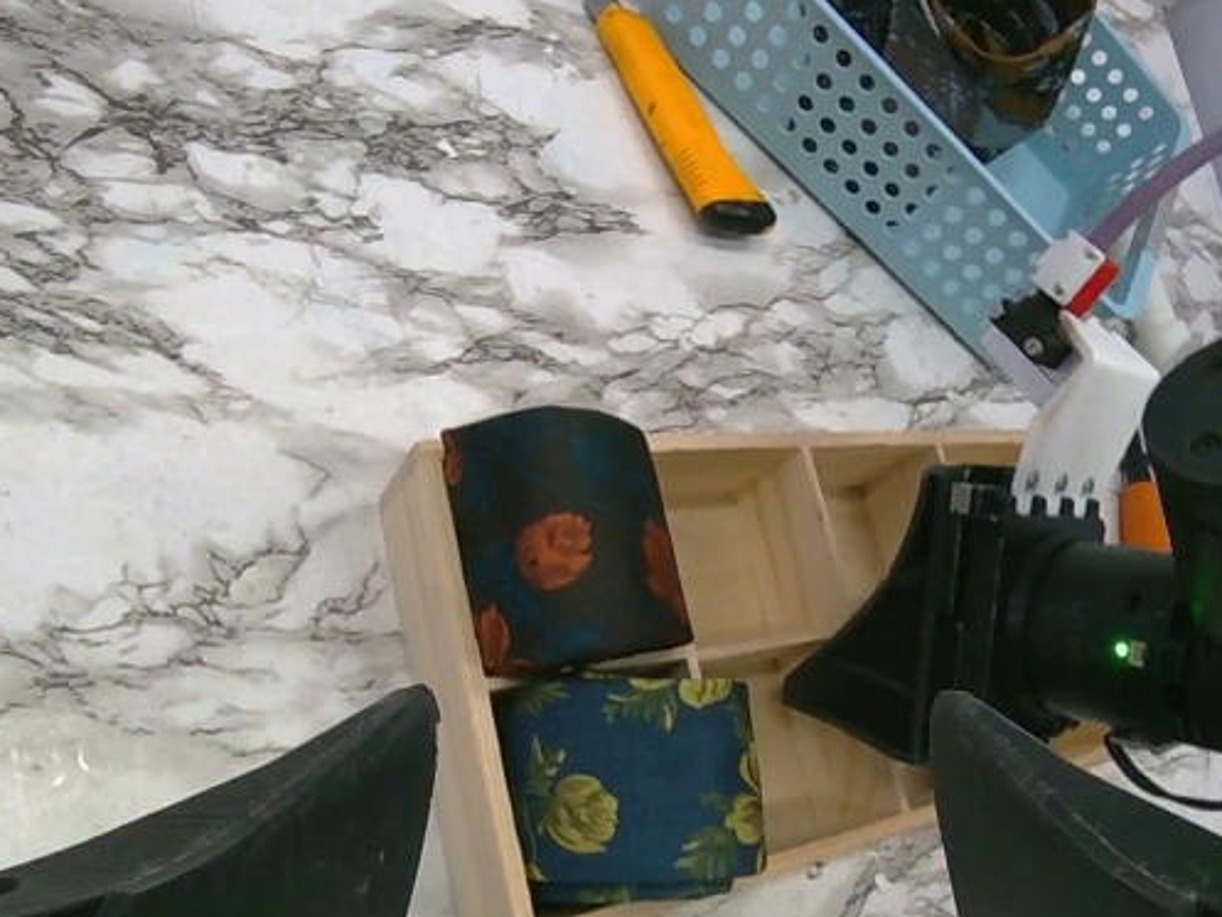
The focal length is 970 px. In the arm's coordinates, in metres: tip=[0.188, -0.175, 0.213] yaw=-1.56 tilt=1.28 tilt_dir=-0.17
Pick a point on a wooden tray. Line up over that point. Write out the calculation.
Wooden tray: pixel (785, 524)
Going straight down, the gripper lands at: (384, 836)
Offset right in the picture ≈ 0.137 m
Offset up in the picture ≈ 0.131 m
Picture right, in the arm's axes = (cos(yaw), sin(yaw)) = (cos(-1.56), sin(-1.56)) = (0.011, -1.000)
Picture up, in the arm's axes = (-sin(yaw), cos(yaw)) = (1.000, 0.011)
Move = offset right · picture right + offset up · picture up = 0.137 · (0.011, -1.000) + 0.131 · (1.000, 0.011) = (0.133, -0.136) m
Goal = tip + move = (0.188, -0.175) + (0.133, -0.136) = (0.321, -0.311) m
Length of the move = √(0.133² + (-0.136)²) = 0.190 m
Already lined up (within 0.02 m)? 0.190 ≥ 0.02, so no
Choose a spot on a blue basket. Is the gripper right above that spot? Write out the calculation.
Blue basket: pixel (960, 229)
Going straight down, the gripper lands at: (384, 836)
Offset right in the picture ≈ 0.230 m
Offset up in the picture ≈ 0.305 m
Picture right, in the arm's axes = (cos(yaw), sin(yaw)) = (cos(-1.56), sin(-1.56)) = (0.011, -1.000)
Picture up, in the arm's axes = (-sin(yaw), cos(yaw)) = (1.000, 0.011)
Move = offset right · picture right + offset up · picture up = 0.230 · (0.011, -1.000) + 0.305 · (1.000, 0.011) = (0.308, -0.227) m
Goal = tip + move = (0.188, -0.175) + (0.308, -0.227) = (0.496, -0.402) m
Length of the move = √(0.308² + (-0.227)²) = 0.383 m
Lined up (within 0.02 m)? 0.383 ≥ 0.02, so no
